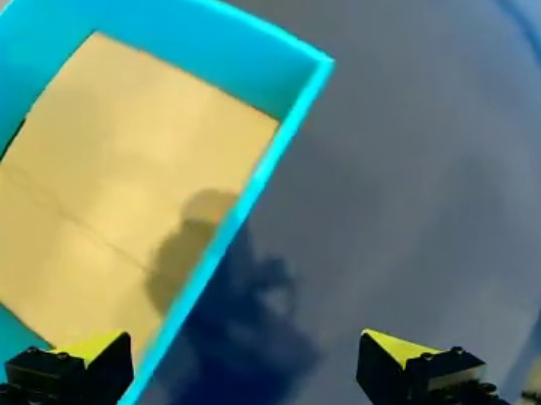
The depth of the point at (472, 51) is 17.7 in.
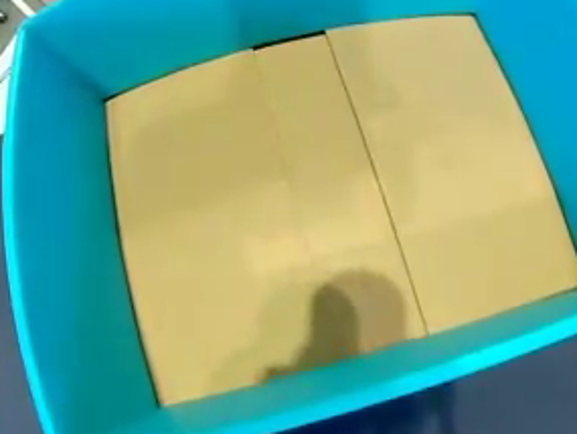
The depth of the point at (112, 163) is 14.1 in.
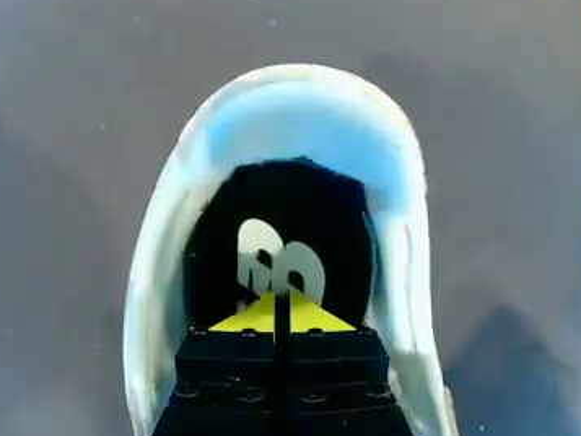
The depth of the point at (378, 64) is 7.3 in.
